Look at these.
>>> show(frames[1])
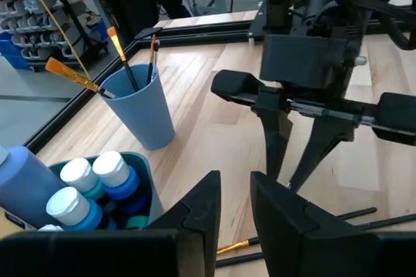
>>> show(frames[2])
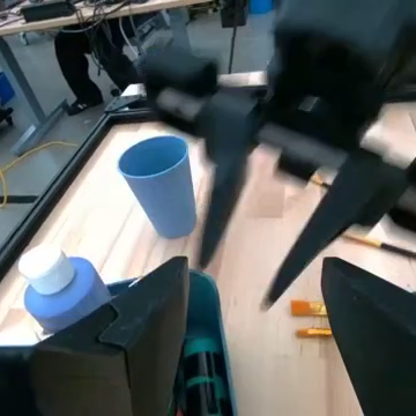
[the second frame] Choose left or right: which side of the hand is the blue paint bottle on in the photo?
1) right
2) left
2)
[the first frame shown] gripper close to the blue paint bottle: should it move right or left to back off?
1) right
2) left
1)
